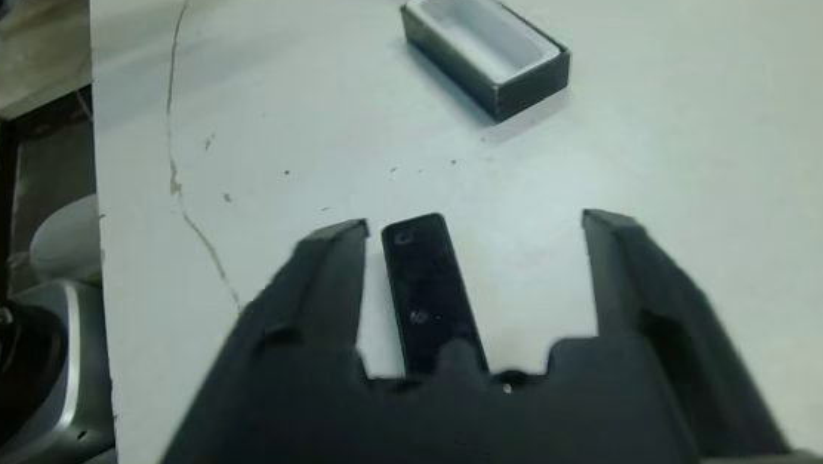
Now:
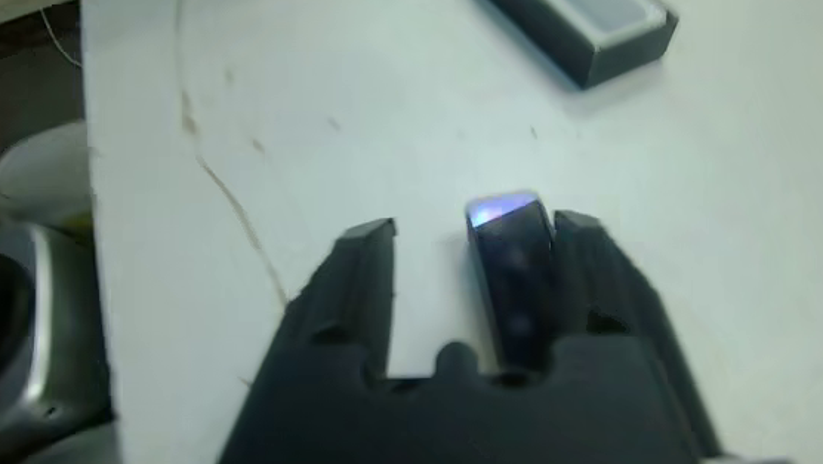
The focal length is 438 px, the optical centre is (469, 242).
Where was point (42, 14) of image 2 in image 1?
[77, 94]
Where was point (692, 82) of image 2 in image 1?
[592, 104]
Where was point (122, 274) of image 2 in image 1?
[122, 309]
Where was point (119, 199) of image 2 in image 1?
[121, 251]
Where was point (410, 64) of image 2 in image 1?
[354, 116]
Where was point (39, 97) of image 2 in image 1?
[79, 169]
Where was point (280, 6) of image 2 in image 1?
[251, 80]
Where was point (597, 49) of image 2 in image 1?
[497, 88]
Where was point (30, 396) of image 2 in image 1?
[65, 422]
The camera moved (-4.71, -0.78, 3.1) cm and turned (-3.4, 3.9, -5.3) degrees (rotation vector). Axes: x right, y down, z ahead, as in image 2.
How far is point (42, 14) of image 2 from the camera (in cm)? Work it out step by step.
In image 1: (77, 94)
Lens distortion: too large to triangulate
Depth by eye ≈ 128.3 cm
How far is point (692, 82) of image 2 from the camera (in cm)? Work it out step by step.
In image 1: (592, 104)
Lens distortion: small
Without the rotation = (592, 104) rotated by (3.4, -3.9, 5.3) degrees = (576, 88)
Disparity in x = 576 − 692 = -116 px
Pixels from centre = 576 − 469 = 107 px
Depth = (focal length × move right − pixels from centre × move ahead) / disparity = (438 × (-4.71) − 107 × 3.1) / (-116) = (-2062.98 − 331.7) / (-116) = -2394.68 / (-116) = 20.6 cm
